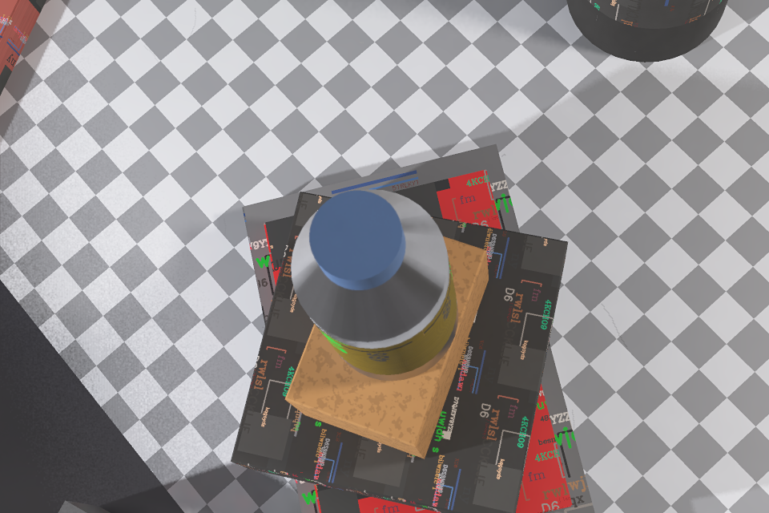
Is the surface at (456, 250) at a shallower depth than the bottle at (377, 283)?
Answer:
no
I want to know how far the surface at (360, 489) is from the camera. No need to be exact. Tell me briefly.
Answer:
I'd say 51 cm.
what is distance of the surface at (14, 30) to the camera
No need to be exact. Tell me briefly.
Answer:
Depth: 65 cm.
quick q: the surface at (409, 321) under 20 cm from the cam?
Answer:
no
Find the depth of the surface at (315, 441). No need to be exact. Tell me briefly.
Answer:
About 52 cm from the camera.
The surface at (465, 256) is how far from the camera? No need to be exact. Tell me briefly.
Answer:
It's 48 cm away.
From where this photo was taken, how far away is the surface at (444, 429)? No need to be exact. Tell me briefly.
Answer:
Approximately 51 cm.
